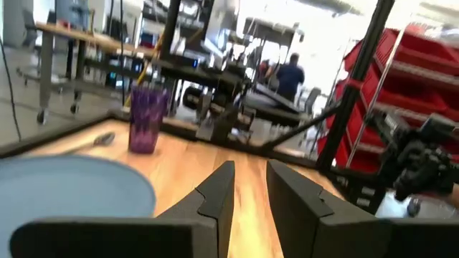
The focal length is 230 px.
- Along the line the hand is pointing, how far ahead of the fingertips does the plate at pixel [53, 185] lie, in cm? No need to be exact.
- 21 centimetres
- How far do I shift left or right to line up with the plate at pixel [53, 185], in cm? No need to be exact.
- Left: 29 centimetres
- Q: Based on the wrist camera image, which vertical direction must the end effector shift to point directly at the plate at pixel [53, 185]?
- Down
